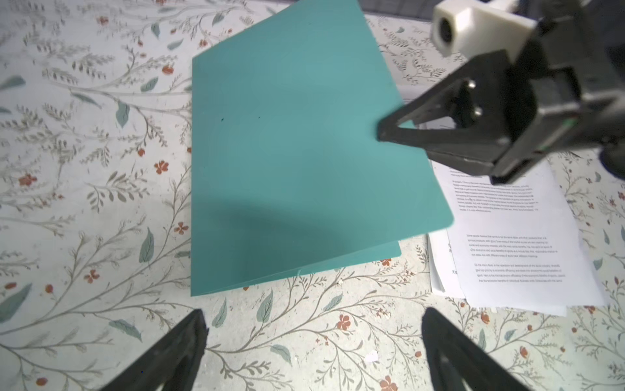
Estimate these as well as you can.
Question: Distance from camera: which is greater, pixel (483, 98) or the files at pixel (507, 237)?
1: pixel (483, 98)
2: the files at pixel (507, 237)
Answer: 2

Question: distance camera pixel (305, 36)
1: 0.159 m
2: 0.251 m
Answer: 2

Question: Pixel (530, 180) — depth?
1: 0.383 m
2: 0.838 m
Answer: 1

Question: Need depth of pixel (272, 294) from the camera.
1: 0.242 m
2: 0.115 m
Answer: 1

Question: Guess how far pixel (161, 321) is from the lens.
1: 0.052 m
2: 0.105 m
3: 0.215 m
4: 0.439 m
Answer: 3

